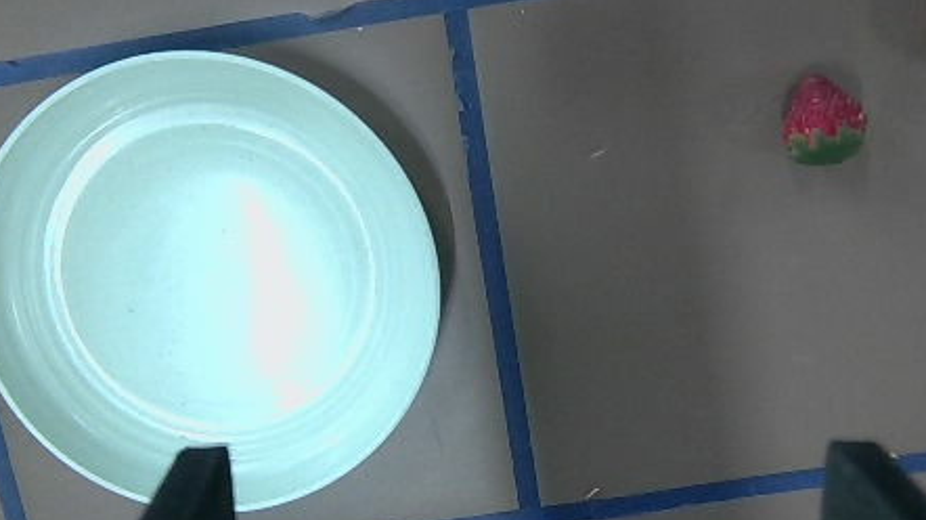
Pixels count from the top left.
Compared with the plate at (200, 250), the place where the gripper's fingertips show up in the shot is lower.
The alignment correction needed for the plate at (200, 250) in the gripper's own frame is 0.128 metres to the left and 0.027 metres down.
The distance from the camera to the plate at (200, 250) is 0.425 metres.
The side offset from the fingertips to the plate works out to 0.128 metres to the left.
